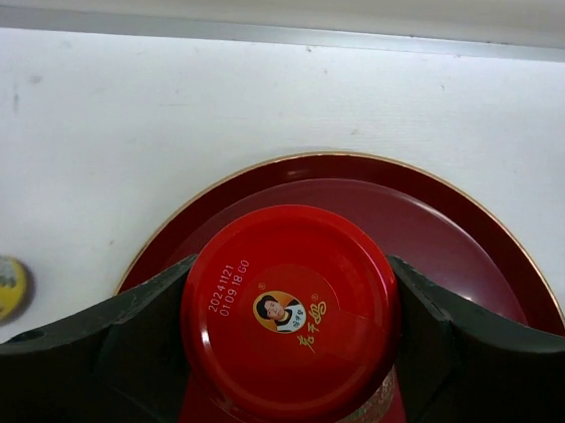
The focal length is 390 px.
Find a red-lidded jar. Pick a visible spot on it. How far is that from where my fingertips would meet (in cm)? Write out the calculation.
Where the fingertips would meet: at (293, 264), depth ≈ 14.9 cm
Red-lidded jar: at (291, 306), depth ≈ 10.3 cm
Forward = object depth − fingertip depth = 10.3 − 14.9 = -4.6 cm
Right of the fingertips ≈ 0.1 cm
Down from the fingertips ≈ 0.6 cm
Distance = √(forward² + right² + down²) = √((-4.6)² + 0.1² + 0.6²) = 4.6 cm
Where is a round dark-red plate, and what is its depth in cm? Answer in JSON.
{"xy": [420, 220], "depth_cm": 29.1}
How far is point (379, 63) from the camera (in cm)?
33.2
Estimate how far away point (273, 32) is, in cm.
33.5
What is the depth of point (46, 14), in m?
0.32
